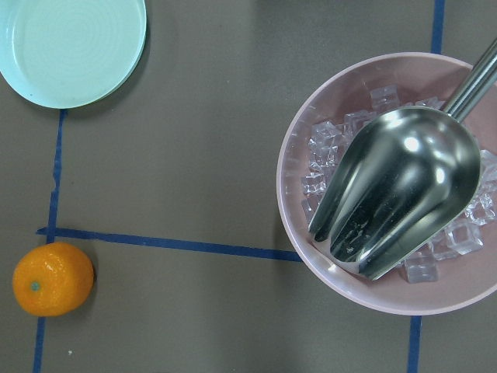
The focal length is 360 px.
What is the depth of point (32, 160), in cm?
42.1
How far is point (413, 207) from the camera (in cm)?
28.4
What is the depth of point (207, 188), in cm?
39.4
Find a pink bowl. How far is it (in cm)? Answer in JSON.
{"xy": [422, 75], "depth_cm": 30.3}
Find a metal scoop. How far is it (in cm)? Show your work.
Pixel: (406, 176)
Edge pixels: (383, 114), (461, 210)
Span in the image = √((461 - 383)² + (210 - 114)²) = 124 px
Actual span ≈ 9.4 cm
Depth = focal length · actual span / span in the image = 360 · 9.4 / 124 = 27.3 cm
